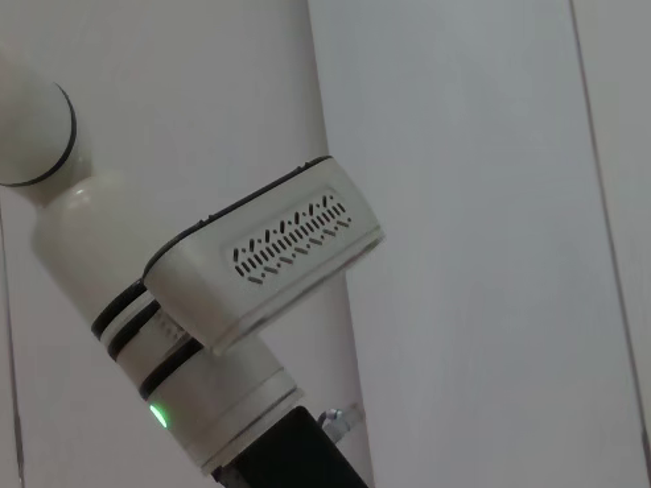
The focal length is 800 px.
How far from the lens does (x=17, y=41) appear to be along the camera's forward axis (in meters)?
0.82

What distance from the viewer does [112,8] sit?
86.3 cm

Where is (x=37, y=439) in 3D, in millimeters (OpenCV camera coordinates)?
(-274, 187, 774)

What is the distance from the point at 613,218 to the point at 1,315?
56.2 centimetres

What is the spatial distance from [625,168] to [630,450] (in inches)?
7.74

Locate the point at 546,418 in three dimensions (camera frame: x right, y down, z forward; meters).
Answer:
(0.174, 0.138, 0.634)

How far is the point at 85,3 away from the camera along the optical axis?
852 millimetres

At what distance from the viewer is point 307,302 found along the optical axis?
0.91 metres

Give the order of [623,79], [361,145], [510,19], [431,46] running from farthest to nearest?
[361,145] > [431,46] > [510,19] > [623,79]

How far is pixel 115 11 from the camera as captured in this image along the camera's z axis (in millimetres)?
863

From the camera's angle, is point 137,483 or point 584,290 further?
point 137,483

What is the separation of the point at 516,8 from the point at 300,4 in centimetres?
39.7

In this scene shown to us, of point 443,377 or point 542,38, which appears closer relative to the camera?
point 542,38

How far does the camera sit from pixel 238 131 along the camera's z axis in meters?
0.90

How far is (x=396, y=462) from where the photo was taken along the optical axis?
84.1 cm

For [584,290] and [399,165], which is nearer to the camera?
[584,290]

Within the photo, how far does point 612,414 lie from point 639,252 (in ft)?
0.40

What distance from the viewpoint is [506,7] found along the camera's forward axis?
0.62 m

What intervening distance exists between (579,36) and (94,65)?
0.51 metres

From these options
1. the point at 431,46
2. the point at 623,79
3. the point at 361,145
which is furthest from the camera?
the point at 361,145

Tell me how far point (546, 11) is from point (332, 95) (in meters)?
0.34

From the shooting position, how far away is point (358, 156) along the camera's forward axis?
850 millimetres

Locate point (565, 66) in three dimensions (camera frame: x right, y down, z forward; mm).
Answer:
(173, -128, 575)
